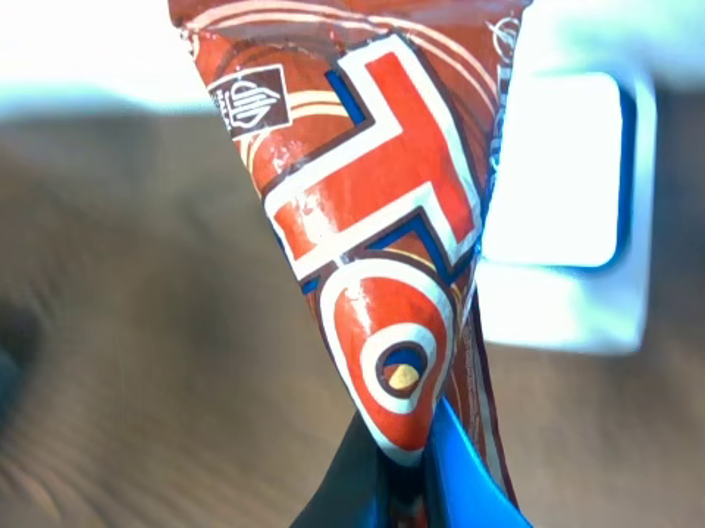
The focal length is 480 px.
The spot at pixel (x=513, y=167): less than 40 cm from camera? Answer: Yes.
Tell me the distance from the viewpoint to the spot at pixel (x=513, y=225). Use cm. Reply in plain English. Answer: Roughly 21.0 cm.
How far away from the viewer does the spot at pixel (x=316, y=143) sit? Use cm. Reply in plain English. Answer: It's about 7.4 cm away.
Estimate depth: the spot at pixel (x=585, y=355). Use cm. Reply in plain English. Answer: That's 24.9 cm.
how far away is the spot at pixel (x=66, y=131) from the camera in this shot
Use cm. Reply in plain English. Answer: It's roughly 58.7 cm from the lens.
